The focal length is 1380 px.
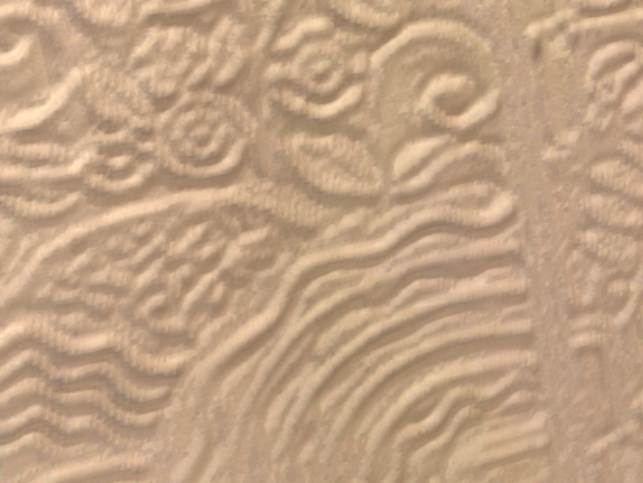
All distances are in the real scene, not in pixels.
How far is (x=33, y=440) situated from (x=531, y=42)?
22.1 inches

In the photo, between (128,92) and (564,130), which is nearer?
(128,92)

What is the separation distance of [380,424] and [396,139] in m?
0.26

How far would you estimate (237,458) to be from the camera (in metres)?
1.26

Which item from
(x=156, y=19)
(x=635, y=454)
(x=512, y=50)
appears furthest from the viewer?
(x=635, y=454)

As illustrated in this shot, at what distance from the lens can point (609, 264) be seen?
1.32 m

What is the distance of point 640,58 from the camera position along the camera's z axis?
1298 mm

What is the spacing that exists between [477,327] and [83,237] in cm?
37

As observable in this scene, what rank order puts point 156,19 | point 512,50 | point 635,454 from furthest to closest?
1. point 635,454
2. point 512,50
3. point 156,19

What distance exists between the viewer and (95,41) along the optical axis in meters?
1.17

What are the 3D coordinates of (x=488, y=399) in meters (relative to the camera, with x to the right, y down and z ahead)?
(0.16, 0.15, 1.31)

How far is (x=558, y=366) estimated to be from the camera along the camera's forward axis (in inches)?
52.4

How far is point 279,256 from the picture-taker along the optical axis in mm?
1248

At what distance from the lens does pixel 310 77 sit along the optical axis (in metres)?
1.23

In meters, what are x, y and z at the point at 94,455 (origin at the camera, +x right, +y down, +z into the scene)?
(-0.19, 0.18, 1.23)

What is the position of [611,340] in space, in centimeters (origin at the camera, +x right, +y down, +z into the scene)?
(28, 10, 134)

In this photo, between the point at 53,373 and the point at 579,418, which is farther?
the point at 579,418

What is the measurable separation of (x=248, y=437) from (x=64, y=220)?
254mm

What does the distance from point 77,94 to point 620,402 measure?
0.60 metres

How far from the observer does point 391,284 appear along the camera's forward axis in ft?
4.17

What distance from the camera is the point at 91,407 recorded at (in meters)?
1.22

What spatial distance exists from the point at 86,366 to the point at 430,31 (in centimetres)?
42
